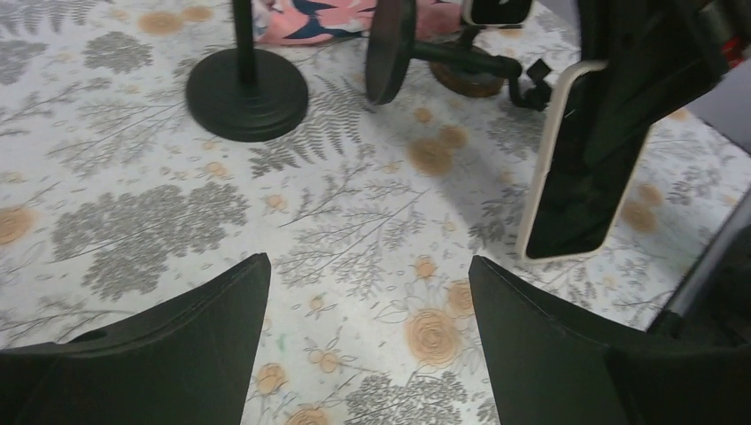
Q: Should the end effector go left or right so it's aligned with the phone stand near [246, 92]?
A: left
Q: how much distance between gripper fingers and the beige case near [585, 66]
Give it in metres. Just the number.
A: 0.181
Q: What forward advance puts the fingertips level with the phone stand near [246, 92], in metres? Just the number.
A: 0.221
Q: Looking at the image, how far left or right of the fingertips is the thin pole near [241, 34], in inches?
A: 4.2 to the left
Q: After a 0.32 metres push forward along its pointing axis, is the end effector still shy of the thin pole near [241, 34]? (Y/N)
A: N
